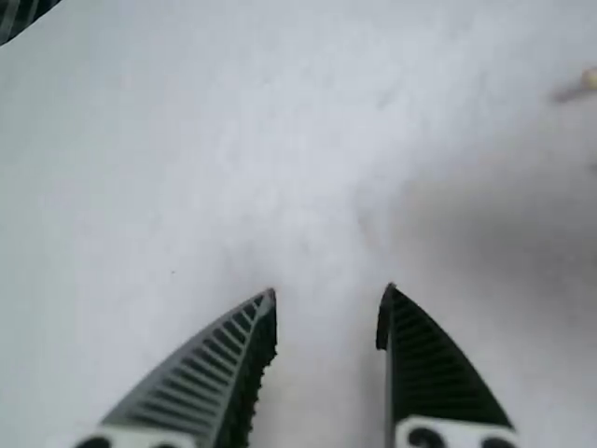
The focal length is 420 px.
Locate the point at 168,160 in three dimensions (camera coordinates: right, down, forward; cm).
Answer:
(-7.0, -3.5, 22.6)

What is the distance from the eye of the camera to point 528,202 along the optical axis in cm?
13.6

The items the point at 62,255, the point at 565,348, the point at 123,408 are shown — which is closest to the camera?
the point at 123,408

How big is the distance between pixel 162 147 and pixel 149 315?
0.302ft

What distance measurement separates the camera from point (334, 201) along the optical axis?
169 mm

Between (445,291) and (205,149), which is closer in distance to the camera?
(445,291)

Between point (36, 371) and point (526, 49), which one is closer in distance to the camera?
point (526, 49)

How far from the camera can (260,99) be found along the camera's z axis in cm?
20.9

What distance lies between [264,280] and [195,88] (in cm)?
12.7

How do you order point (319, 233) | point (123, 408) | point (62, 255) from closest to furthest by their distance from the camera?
point (123, 408) < point (319, 233) < point (62, 255)

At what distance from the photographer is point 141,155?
0.24 meters

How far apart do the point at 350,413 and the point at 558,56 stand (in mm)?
142

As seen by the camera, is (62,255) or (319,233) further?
(62,255)

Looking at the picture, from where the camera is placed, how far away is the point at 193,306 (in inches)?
7.29

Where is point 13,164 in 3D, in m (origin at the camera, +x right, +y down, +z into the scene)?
(-0.208, -0.044, 0.309)

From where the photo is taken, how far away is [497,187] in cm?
14.2

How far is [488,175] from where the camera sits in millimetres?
144

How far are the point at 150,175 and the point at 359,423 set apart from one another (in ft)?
0.54

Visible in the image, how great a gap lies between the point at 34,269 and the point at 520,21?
0.28 m

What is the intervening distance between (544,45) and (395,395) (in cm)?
13.6

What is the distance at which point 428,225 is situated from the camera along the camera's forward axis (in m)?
0.15

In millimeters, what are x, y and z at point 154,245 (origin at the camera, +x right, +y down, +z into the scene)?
(-71, 10, 209)

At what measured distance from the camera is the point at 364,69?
184mm
